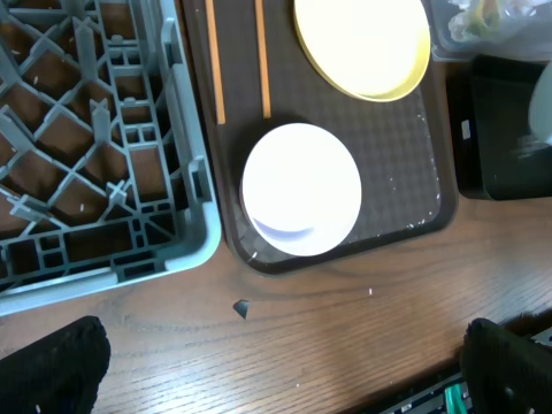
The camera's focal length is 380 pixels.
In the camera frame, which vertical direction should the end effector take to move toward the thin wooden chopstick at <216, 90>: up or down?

up

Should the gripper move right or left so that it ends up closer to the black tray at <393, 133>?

right

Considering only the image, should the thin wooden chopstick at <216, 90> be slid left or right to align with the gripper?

right

